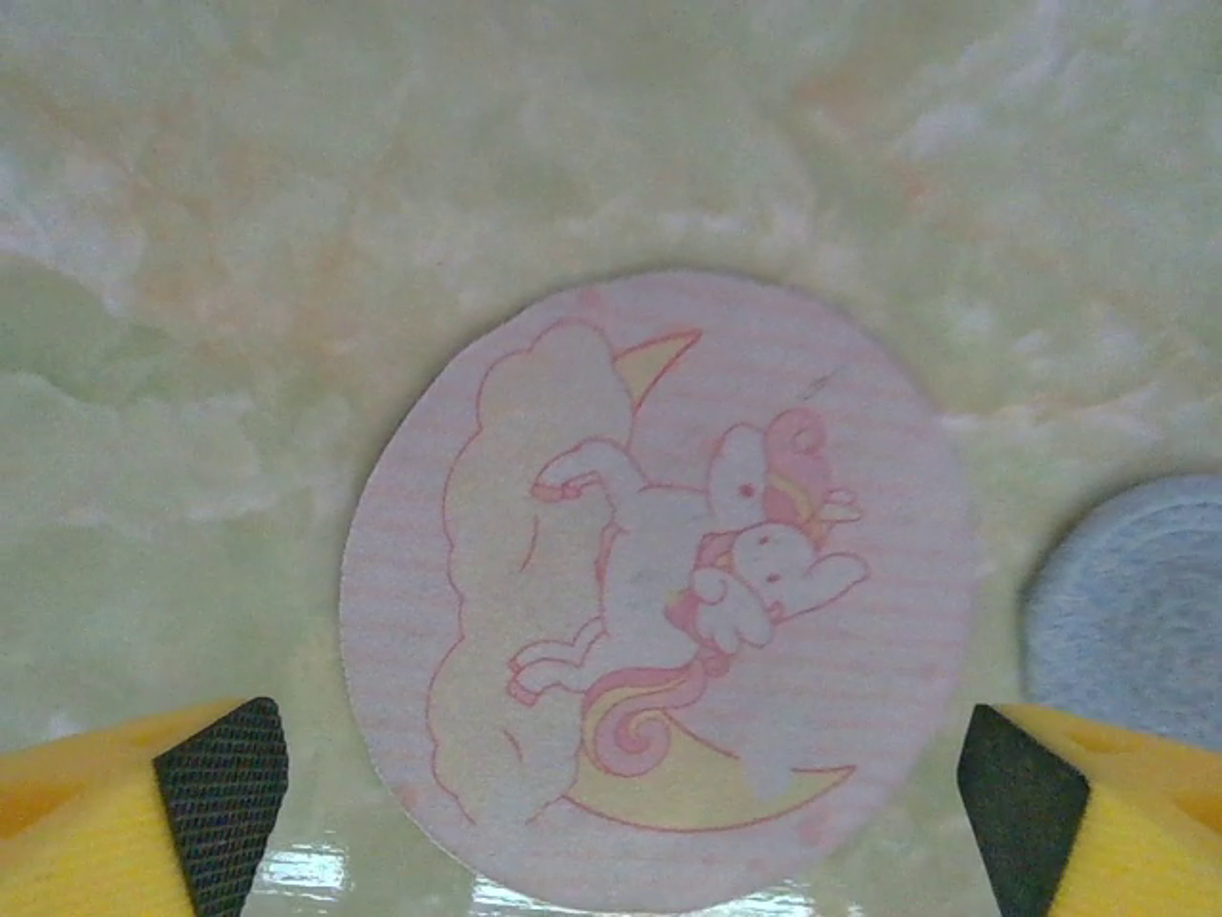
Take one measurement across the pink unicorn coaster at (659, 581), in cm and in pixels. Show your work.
Physical size: about 17.9 cm
Edges: (340, 581), (974, 598)
Apparent size = sqrt((974 - 340)^2 + (598 - 581)^2) = 634 px
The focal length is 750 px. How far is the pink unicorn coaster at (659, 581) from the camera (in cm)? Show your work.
Distance from the camera = focal length * physical size / apparent size = 750 * 17.9 / 634 = 21.2 cm
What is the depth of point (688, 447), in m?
0.200
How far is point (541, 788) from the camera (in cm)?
20.5
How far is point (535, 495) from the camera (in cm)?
19.5
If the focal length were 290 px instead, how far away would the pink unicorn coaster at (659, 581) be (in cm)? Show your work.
Distance from the camera = focal length * physical size / apparent size = 290 * 17.9 / 634 = 8.2 cm
